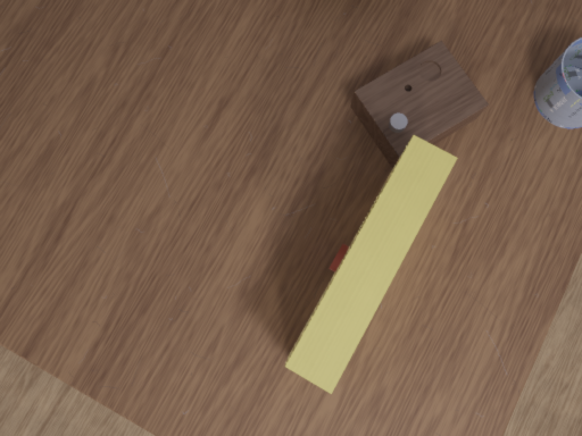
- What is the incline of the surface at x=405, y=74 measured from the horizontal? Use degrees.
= 0
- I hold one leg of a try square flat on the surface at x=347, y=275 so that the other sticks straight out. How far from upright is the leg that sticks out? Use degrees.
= 0
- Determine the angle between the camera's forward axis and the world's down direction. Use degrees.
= 12
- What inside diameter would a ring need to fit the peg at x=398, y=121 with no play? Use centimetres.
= 1.6
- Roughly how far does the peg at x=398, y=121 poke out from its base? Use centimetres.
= 0.9
